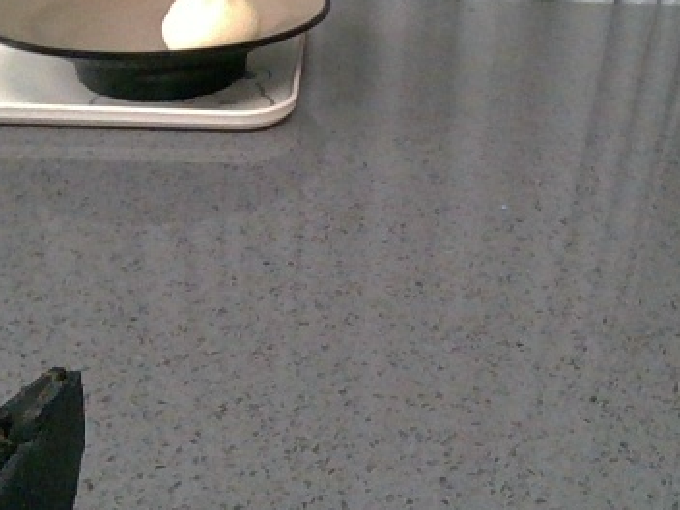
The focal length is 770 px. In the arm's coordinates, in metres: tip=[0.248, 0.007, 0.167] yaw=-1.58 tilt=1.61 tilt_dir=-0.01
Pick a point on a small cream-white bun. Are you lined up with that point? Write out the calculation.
Small cream-white bun: pixel (211, 14)
Spot straight below the gripper: below the picture
Error right in the picture: about -0.072 m
Error up in the picture: about 0.369 m
Picture right, in the arm's axes = (cos(yaw), sin(yaw)) = (cos(-1.58), sin(-1.58)) = (-0.009, -1.000)
Picture up, in the arm's axes = (-sin(yaw), cos(yaw)) = (1.000, -0.009)
Move = error right * picture right + error up * picture up = -0.072 * (-0.009, -1.000) + 0.369 * (1.000, -0.009) = (0.370, 0.069) m
Goal = tip + move = (0.248, 0.007) + (0.370, 0.069) = (0.618, 0.076) m
Length of the move = sqrt(0.370^2 + 0.069^2) = 0.376 m
Lined up (within 0.02 m)? 0.376 >= 0.02, so no
